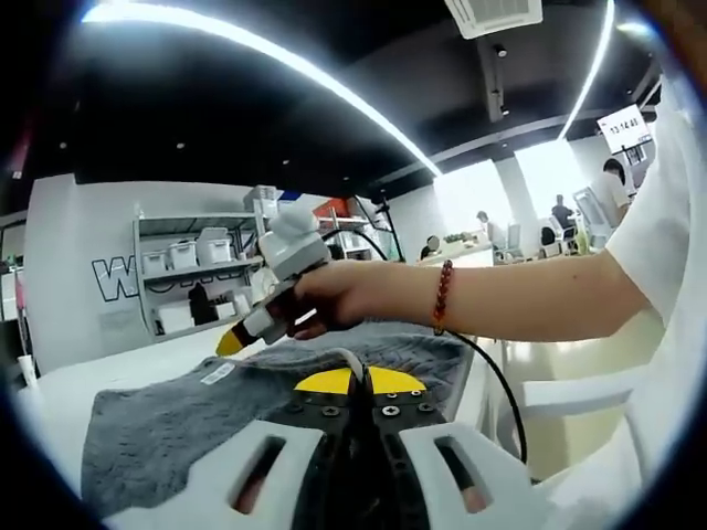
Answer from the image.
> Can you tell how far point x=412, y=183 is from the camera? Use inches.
Close to 227.8 inches.
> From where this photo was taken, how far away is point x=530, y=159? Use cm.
It's 421.6 centimetres away.
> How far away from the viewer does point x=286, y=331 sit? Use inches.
Looks like 9.8 inches.
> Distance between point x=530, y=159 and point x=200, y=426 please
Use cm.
Around 666.7 centimetres, point to point.
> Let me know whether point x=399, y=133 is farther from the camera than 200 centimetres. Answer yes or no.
yes
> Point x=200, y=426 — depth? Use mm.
I'd estimate 126 millimetres.
